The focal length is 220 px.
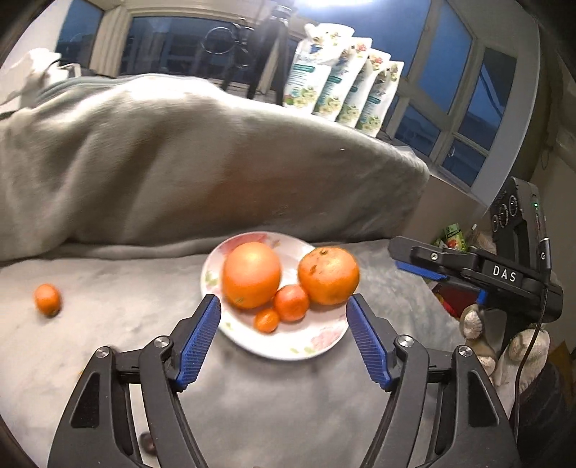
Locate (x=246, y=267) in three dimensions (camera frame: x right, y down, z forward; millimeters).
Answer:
(-37, 27, 211)

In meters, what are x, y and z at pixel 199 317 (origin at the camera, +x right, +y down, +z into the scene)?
(-0.039, 0.036, 0.092)

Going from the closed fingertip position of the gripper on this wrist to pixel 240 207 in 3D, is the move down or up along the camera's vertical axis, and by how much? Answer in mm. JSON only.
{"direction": "up", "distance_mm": 75}

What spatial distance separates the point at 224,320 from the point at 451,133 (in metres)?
2.119

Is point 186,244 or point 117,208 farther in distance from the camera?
point 186,244

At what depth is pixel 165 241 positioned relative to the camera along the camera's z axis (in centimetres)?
26.2

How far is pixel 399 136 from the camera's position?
1.262m

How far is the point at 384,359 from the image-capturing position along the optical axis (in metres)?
0.068

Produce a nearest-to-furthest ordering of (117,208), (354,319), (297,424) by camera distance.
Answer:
(354,319) < (297,424) < (117,208)

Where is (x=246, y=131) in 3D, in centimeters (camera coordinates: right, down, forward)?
(-3.8, -11.0, 20.6)

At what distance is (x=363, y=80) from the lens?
1.228ft

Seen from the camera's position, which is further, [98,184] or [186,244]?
[186,244]

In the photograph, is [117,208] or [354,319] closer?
[354,319]

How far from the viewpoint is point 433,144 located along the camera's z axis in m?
1.440

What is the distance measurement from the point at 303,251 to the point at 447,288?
674mm

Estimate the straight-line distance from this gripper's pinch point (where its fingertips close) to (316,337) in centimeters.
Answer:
11.2

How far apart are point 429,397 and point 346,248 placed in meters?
0.292

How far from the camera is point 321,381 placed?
0.628 feet

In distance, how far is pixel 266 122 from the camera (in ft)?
0.695

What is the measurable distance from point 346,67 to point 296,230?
368 mm

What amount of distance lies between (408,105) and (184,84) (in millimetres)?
1507

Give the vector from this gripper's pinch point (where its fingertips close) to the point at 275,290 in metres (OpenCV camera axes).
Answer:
(-0.008, 0.018, 0.093)

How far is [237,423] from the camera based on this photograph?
0.139 meters

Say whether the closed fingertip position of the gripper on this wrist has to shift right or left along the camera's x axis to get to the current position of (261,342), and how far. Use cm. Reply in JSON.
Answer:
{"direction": "left", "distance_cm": 2.1}

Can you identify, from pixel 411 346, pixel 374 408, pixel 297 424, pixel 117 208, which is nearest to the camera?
pixel 411 346

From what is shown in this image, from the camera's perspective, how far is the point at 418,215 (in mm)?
487

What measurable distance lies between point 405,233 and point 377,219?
7.02 inches
